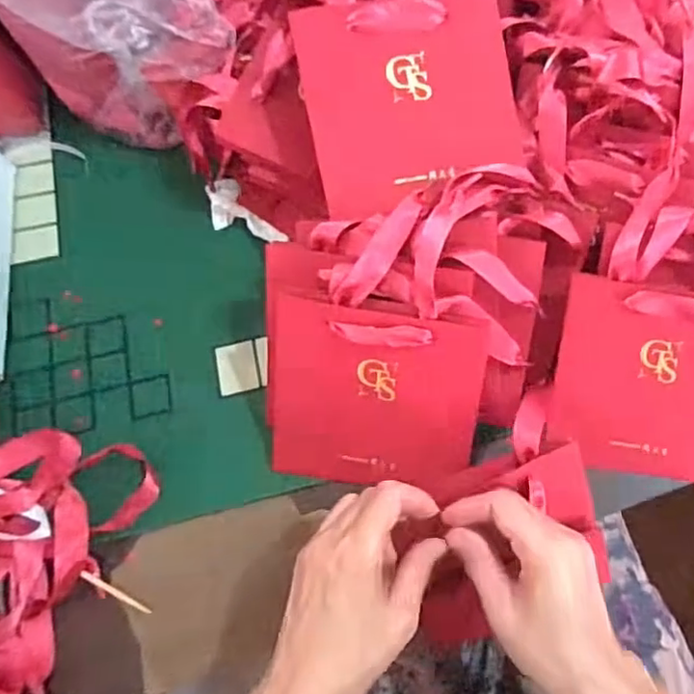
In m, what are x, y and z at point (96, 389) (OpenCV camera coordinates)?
(-0.180, 0.032, 0.521)

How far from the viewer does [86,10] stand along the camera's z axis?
0.47 m

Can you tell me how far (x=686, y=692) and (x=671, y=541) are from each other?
0.30m

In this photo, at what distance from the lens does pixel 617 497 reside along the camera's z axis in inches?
16.64

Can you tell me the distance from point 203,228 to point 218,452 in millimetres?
193

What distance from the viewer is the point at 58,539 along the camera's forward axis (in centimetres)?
46.1

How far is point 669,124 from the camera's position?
39.3cm

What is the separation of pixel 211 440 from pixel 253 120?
266mm

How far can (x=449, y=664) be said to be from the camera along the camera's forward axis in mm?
481

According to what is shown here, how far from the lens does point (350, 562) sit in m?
0.34

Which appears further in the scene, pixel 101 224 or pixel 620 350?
pixel 101 224

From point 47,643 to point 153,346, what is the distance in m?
0.21

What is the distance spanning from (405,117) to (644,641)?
0.43m

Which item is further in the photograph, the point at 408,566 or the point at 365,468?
the point at 365,468

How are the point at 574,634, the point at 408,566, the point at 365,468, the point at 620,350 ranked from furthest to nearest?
the point at 365,468 > the point at 620,350 > the point at 408,566 > the point at 574,634

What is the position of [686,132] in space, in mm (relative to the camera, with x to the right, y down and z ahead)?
(244, -154, 401)

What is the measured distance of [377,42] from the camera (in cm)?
41.6

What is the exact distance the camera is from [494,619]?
34.7 centimetres

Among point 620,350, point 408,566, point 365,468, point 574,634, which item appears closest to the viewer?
point 574,634

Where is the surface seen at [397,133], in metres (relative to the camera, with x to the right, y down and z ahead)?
(0.039, -0.146, 0.422)

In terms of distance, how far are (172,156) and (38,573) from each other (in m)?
0.34

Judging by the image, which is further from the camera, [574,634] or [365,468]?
[365,468]

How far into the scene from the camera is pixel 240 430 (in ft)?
1.88
